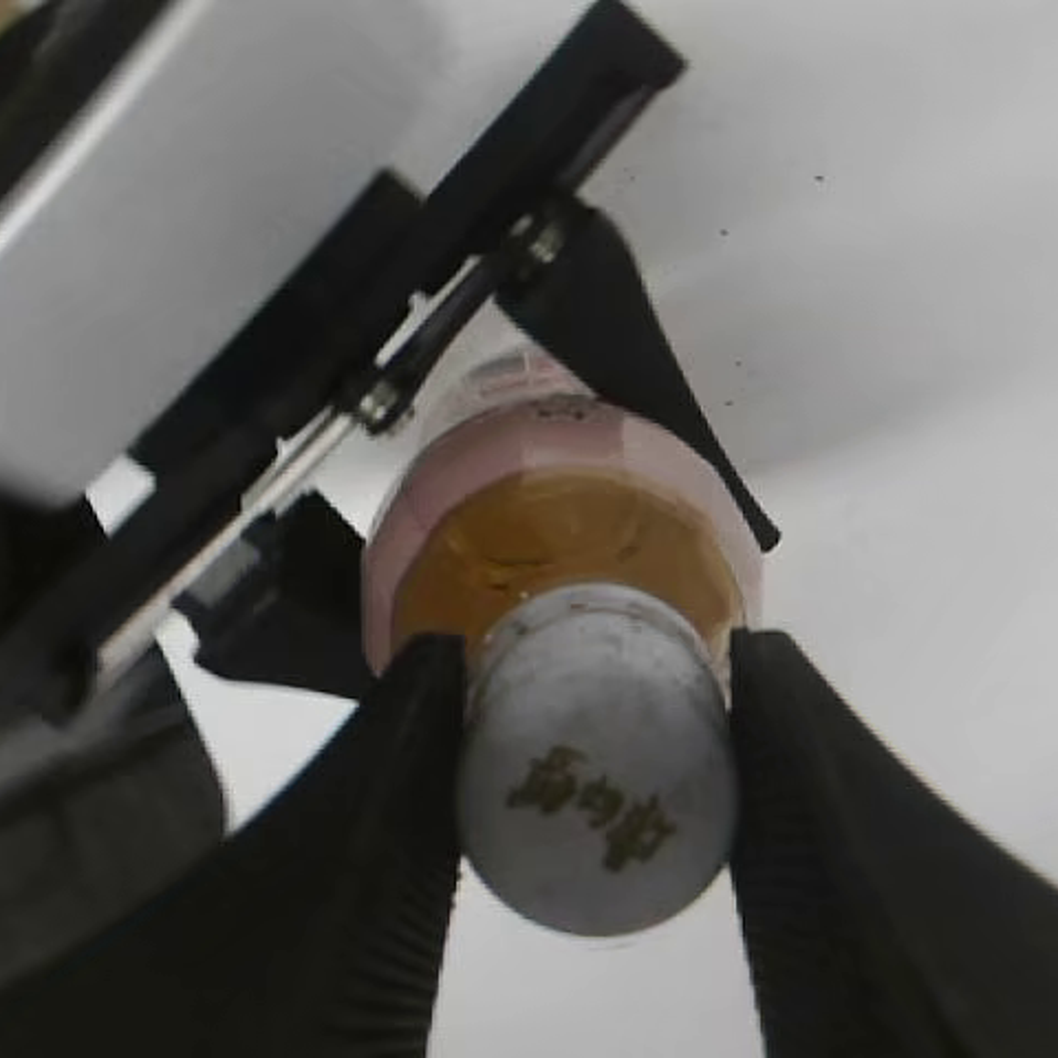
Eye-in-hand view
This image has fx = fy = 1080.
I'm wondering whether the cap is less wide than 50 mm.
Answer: Yes
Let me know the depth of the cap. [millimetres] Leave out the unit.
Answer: 103
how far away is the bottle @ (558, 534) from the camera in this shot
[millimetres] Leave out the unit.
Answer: 148
